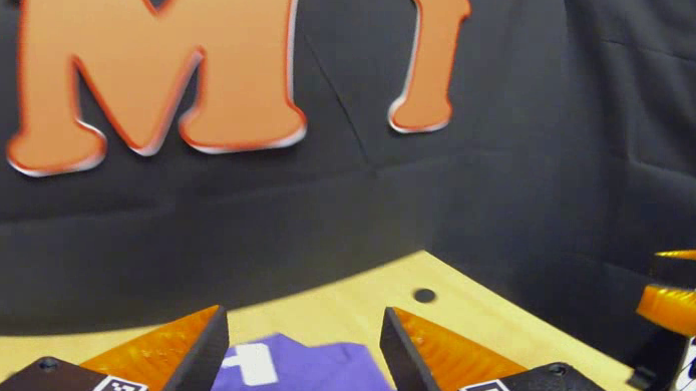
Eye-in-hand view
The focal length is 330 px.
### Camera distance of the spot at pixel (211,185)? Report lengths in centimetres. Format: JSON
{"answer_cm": 43.1}

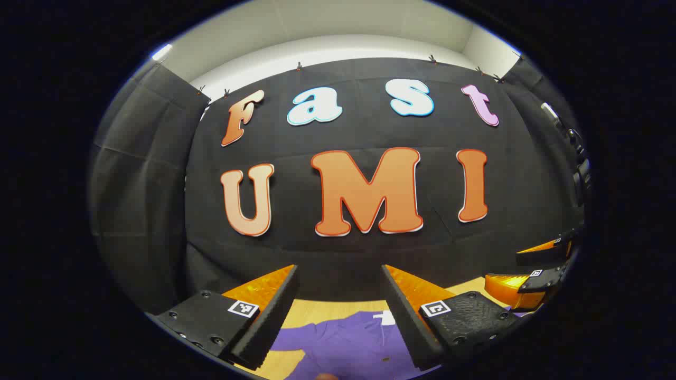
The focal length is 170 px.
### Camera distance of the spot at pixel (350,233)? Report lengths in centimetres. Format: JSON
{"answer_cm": 60.9}

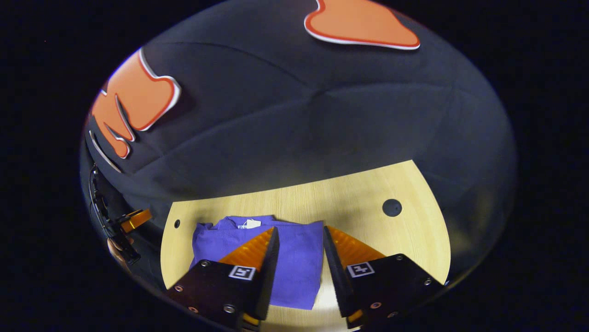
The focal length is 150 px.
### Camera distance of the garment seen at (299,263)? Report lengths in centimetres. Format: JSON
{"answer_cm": 28.5}

